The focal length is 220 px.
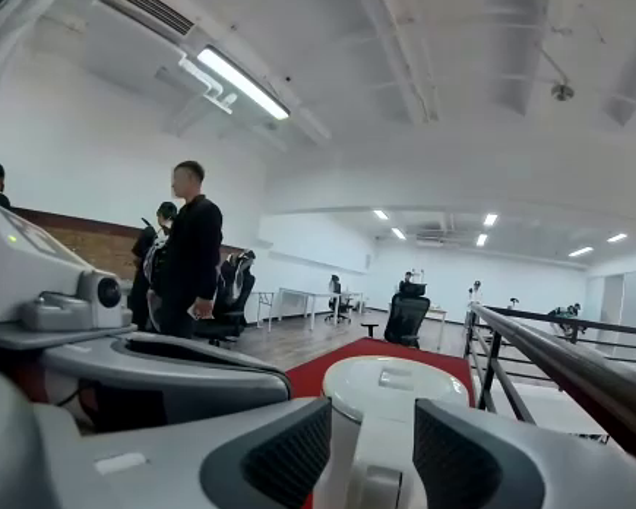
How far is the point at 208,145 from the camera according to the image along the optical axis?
3.123m

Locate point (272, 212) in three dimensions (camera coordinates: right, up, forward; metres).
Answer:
(-0.762, 0.699, 3.789)

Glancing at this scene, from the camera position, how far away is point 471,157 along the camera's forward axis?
2.098m

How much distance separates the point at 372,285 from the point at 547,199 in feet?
14.255

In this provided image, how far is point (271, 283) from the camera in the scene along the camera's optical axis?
167.25 inches

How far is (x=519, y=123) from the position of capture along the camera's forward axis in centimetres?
177.7

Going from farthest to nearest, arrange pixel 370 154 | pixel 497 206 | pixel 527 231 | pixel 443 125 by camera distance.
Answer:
pixel 527 231 > pixel 370 154 > pixel 443 125 > pixel 497 206

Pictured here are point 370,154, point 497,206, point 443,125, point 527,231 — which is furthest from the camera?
point 527,231

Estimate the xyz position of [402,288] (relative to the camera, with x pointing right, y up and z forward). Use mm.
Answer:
(902, -357, 2207)

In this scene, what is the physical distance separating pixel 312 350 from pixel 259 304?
57.71 inches

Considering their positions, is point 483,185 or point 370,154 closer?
point 483,185

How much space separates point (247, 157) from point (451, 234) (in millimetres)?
4479

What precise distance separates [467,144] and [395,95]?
1.016 metres

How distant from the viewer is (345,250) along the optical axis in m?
5.540

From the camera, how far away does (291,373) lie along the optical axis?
0.645m

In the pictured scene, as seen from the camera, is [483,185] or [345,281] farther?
[345,281]

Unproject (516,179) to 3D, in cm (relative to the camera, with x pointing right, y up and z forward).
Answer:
(208.3, 94.0, 177.6)

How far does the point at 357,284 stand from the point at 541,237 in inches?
184.46

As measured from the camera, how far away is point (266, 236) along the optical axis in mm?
4027

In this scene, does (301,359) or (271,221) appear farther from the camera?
(271,221)

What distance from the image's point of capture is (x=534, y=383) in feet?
4.842

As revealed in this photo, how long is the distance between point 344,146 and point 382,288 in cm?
358.4

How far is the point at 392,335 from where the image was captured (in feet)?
6.766
